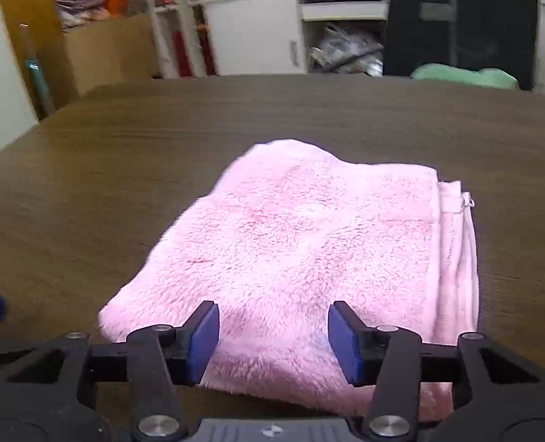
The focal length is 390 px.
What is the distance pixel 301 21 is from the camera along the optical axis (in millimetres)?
1333

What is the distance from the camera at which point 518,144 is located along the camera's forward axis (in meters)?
0.290

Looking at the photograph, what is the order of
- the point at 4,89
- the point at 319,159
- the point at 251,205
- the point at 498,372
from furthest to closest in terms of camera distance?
1. the point at 4,89
2. the point at 319,159
3. the point at 251,205
4. the point at 498,372

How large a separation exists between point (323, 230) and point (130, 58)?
166.9 centimetres

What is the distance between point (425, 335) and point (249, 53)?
5.031 feet

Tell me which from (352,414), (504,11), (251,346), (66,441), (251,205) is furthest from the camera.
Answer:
(504,11)

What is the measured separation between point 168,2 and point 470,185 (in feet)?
5.396

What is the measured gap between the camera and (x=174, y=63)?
1.620 m

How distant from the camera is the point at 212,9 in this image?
1417 mm

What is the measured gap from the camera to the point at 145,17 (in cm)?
154.2

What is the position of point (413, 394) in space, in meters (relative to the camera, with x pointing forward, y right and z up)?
(0.065, 0.026, -0.033)

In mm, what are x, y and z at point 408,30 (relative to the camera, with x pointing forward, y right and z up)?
(924, 370, 519)

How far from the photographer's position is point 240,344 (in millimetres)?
153

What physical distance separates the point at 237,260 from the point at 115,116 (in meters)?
0.388

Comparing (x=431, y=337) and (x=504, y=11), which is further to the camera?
(x=504, y=11)

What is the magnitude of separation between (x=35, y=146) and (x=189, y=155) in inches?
10.99

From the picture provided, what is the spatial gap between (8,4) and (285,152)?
175.3 centimetres

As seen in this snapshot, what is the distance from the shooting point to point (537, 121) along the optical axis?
1.049 feet

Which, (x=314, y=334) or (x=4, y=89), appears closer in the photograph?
(x=314, y=334)

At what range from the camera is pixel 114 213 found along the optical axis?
29.1 cm

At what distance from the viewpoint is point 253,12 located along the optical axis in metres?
1.366

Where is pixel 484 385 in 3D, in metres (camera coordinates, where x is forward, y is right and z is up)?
(0.063, 0.041, -0.032)
